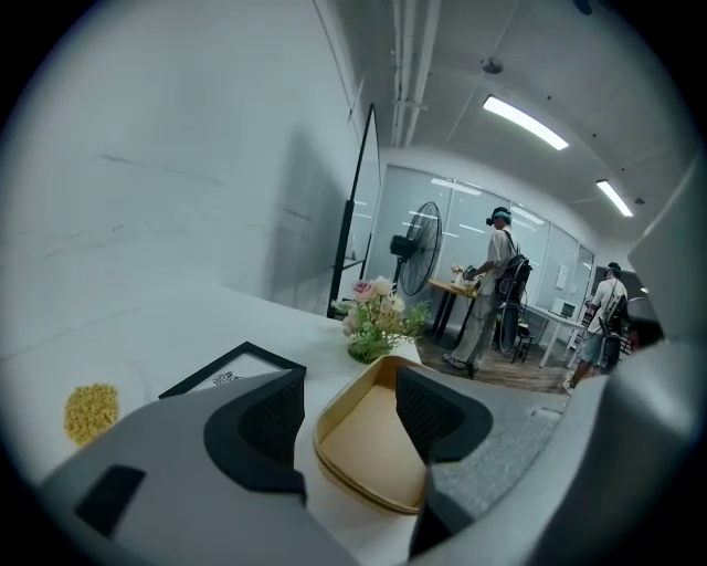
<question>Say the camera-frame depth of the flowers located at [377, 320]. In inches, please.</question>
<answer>About 10.7 in from the camera.</answer>
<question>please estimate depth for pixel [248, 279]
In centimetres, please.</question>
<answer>I'd estimate 60.3 cm.</answer>
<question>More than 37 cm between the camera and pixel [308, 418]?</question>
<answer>no</answer>
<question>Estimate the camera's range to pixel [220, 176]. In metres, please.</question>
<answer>Somewhere near 0.359 m.</answer>
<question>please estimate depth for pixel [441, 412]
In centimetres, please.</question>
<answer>Around 6.4 cm.</answer>
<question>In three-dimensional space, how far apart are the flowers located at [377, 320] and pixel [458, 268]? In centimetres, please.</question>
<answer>About 224.5 cm.</answer>
